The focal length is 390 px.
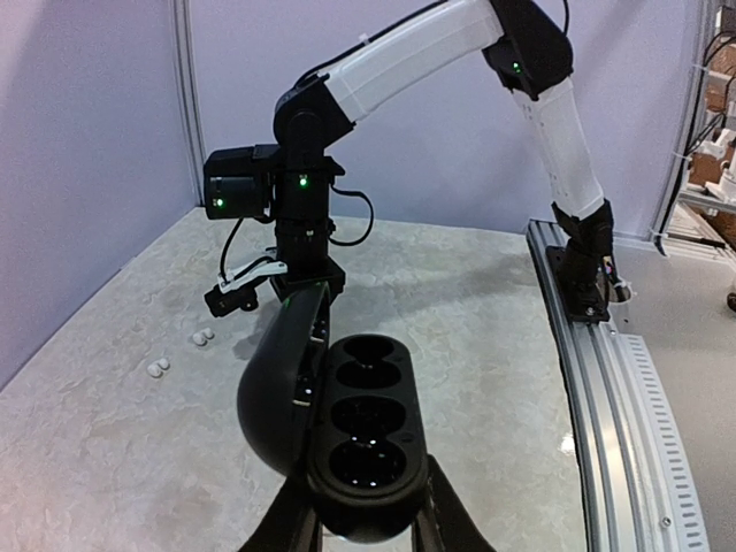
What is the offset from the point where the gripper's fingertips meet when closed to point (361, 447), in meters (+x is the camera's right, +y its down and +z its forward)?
(-0.001, -0.017, -0.019)

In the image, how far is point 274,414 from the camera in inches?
2.45

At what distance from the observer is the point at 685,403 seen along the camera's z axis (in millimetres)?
352

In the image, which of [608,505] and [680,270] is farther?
[680,270]

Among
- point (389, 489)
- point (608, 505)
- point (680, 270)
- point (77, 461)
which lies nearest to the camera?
point (389, 489)

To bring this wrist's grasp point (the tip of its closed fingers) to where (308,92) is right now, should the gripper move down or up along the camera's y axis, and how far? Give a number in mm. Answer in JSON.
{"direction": "up", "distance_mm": 211}

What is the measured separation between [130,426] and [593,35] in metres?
0.898

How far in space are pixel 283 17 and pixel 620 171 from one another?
0.716 meters

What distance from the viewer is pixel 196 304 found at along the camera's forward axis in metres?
0.530

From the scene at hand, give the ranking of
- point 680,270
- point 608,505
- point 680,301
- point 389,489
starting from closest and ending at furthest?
point 389,489
point 608,505
point 680,301
point 680,270

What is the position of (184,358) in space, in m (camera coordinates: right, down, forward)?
(-0.222, 0.108, 0.440)

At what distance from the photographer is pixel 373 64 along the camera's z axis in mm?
319

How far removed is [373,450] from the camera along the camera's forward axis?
2.91 inches

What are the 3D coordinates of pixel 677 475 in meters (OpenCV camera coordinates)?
(0.325, 0.212, 0.277)

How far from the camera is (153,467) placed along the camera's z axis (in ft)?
1.027

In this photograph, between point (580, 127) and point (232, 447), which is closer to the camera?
point (232, 447)

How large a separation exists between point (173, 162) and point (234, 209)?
512 millimetres

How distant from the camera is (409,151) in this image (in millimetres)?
725

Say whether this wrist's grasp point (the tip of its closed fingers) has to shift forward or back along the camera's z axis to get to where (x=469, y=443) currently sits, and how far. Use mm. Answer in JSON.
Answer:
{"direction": "forward", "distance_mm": 255}

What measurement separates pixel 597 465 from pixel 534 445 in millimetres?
72

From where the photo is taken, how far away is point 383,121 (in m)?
0.704

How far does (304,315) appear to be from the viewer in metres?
0.089

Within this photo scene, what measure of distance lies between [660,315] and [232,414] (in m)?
0.620

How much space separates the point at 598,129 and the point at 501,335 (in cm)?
45.7

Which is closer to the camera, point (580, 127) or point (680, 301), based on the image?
point (580, 127)

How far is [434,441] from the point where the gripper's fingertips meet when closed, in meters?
0.290

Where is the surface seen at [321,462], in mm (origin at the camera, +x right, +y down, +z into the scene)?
(-8, 36, 68)
